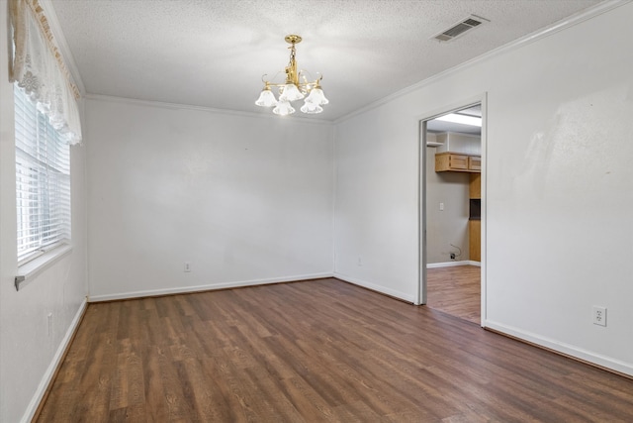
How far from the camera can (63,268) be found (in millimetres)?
3111

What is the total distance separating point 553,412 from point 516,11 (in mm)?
2653

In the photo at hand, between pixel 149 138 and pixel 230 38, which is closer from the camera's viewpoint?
pixel 230 38

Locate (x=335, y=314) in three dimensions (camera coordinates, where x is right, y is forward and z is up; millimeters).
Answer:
(209, 4023, -1114)

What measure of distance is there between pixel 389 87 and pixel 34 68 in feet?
11.4

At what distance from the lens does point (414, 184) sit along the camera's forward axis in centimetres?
435

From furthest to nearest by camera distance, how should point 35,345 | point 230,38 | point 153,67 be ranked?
point 153,67 → point 230,38 → point 35,345

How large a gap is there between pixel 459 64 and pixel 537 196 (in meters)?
1.53

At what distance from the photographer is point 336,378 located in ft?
8.25

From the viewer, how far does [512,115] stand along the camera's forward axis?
3230 millimetres

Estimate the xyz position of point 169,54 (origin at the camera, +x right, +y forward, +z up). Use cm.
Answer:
(-135, 342, 144)

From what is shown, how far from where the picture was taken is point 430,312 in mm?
4066

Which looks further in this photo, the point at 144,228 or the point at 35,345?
the point at 144,228

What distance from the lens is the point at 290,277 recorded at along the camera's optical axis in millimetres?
5789

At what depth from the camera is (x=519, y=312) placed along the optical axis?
125 inches

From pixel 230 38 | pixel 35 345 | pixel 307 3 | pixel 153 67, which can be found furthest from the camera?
pixel 153 67

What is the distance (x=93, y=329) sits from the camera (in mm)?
3594

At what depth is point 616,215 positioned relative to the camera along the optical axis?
2553 millimetres

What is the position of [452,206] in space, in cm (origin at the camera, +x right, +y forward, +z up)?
(265, 723, 10)

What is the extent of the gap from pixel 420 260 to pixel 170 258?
129 inches

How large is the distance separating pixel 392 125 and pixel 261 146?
2.00 m

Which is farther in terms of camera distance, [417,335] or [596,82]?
[417,335]

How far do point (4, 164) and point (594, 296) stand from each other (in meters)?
3.67
